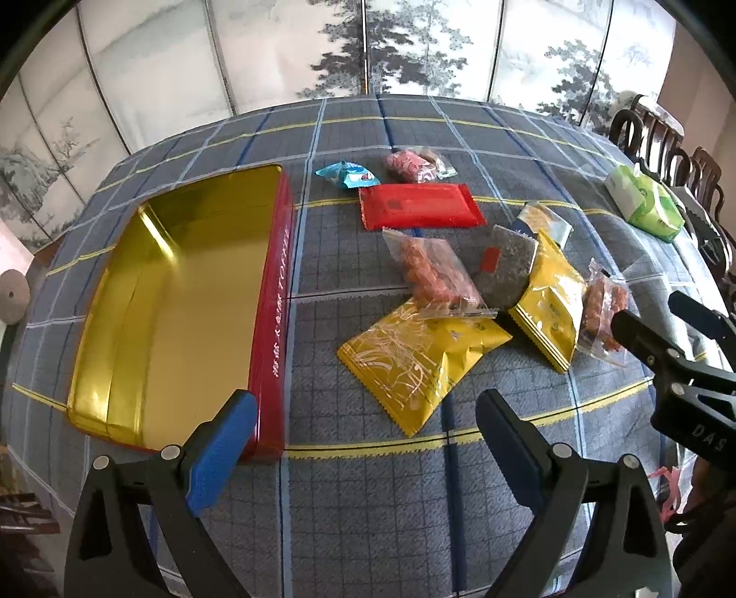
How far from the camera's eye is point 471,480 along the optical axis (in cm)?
14.0

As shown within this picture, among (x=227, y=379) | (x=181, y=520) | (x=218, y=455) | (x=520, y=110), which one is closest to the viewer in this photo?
(x=181, y=520)

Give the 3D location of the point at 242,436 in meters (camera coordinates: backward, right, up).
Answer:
(-0.092, -0.047, -0.046)

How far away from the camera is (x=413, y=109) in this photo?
392 millimetres

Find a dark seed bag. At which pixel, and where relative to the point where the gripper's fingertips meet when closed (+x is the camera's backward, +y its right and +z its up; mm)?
(506,272), offset (-45, 96, 62)

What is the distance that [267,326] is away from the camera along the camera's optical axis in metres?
0.15

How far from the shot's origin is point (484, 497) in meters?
0.13

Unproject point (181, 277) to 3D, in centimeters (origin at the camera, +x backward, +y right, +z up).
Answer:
(-22.5, -17.5, 3.3)

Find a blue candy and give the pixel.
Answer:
(347, 174)

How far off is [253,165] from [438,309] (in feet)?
1.01

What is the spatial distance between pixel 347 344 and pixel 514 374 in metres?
0.12

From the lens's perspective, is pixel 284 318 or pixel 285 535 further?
pixel 284 318

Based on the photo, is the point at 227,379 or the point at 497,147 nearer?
the point at 227,379

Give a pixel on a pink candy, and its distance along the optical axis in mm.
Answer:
[410, 166], 254 mm

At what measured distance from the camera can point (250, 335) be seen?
19.5cm

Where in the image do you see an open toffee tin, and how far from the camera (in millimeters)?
(175, 313), 207 millimeters

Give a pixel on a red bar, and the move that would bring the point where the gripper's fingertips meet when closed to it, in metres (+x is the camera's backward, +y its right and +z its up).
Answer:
(421,207), offset (-0.107, 0.049, 0.128)

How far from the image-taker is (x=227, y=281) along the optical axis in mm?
220

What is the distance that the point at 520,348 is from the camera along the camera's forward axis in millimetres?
183

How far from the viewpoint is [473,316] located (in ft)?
0.55

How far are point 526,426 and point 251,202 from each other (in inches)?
10.91

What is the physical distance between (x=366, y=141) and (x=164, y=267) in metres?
0.29
